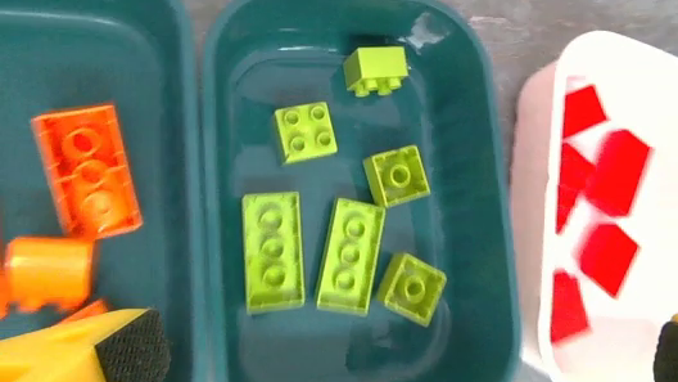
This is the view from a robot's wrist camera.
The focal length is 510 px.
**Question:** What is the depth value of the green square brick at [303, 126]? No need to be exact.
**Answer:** Around 0.30 m

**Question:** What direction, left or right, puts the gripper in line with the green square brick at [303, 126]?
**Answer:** Left

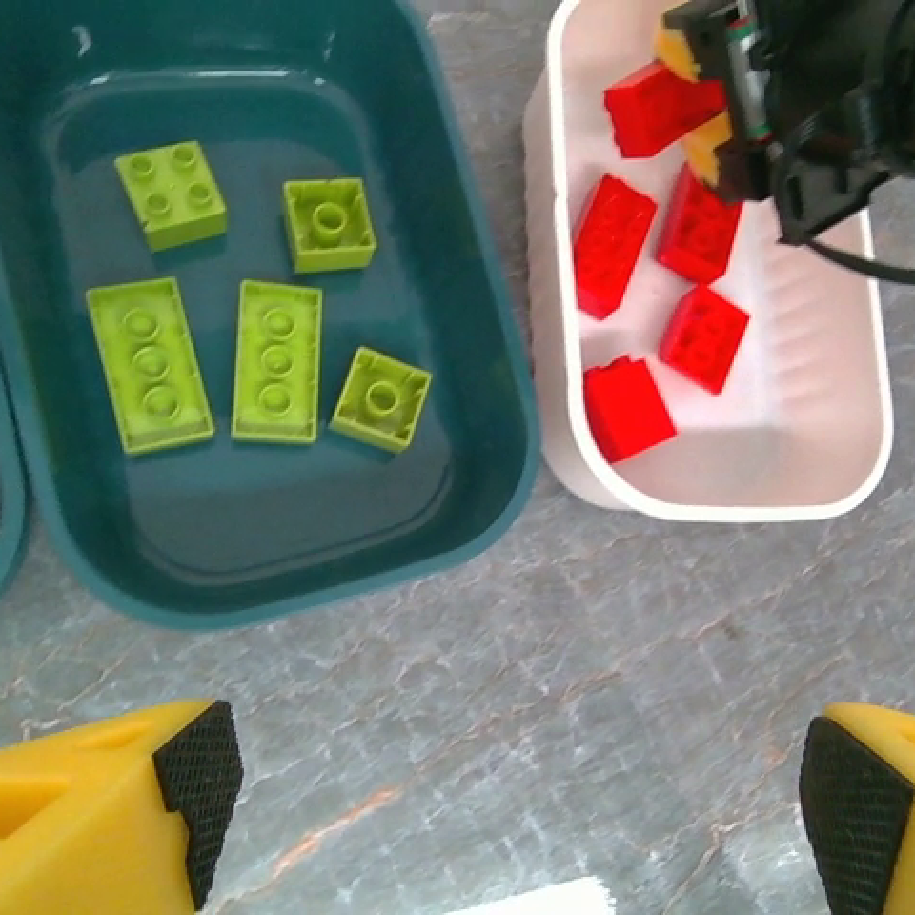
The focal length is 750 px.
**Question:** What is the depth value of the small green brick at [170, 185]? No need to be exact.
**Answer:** Around 0.29 m

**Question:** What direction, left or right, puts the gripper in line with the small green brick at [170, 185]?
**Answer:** Left

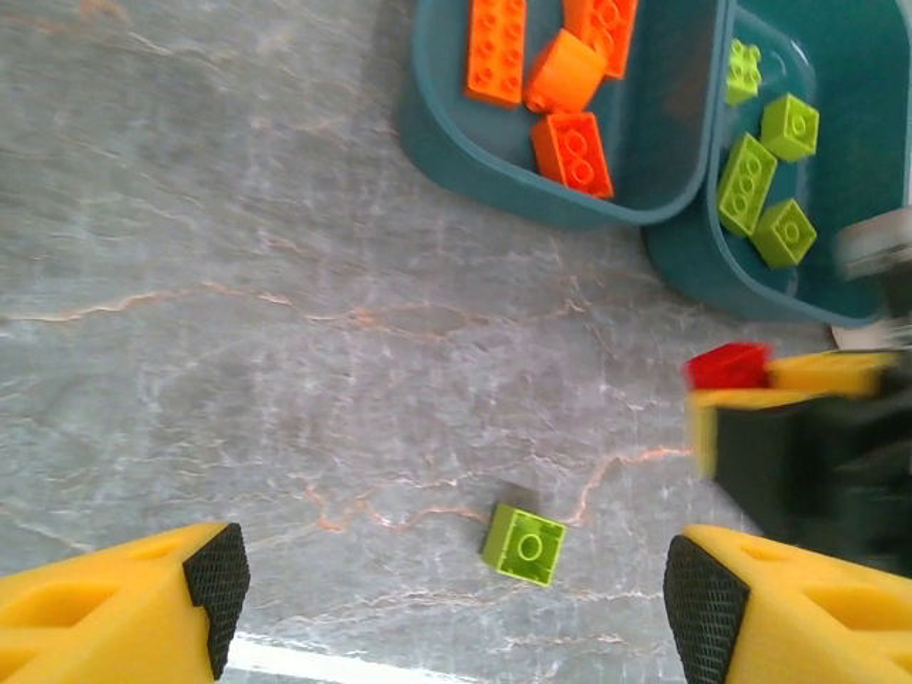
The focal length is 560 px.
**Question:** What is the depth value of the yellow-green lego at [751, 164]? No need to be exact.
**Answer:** Around 0.38 m

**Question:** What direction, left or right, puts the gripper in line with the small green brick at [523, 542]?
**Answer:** Right

